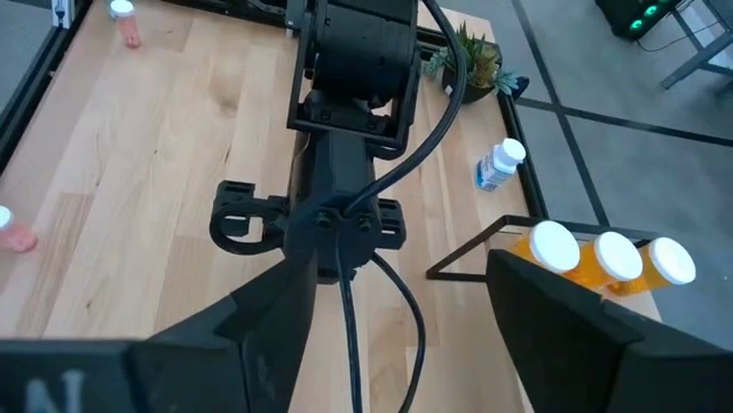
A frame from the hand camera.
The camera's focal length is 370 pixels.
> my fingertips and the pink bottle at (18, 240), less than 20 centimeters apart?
No.
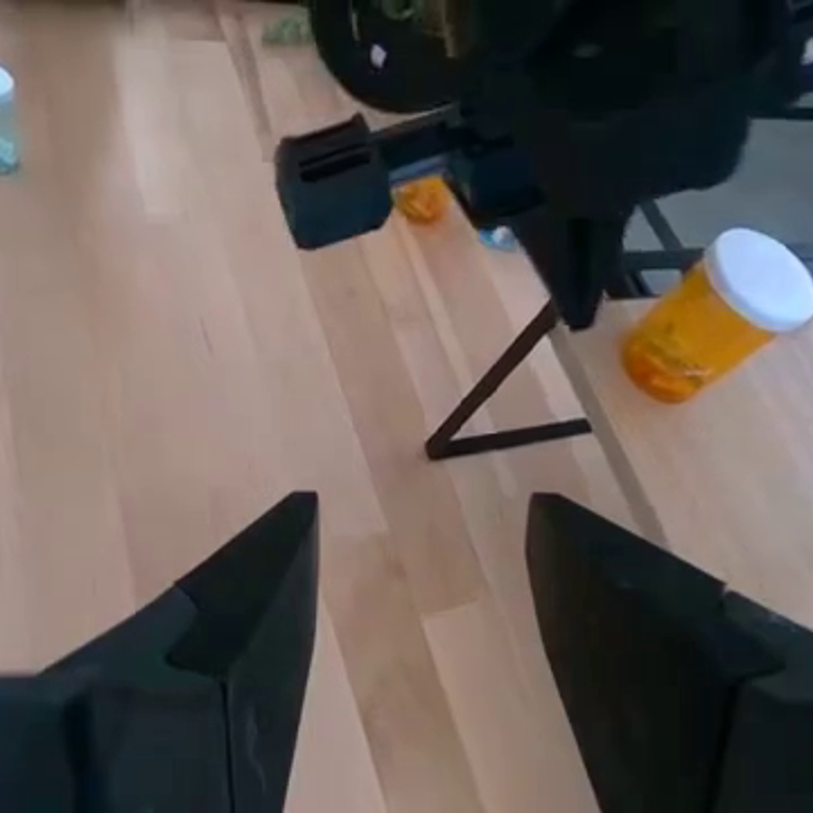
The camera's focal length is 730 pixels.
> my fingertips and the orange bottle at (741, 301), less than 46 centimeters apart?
Yes.
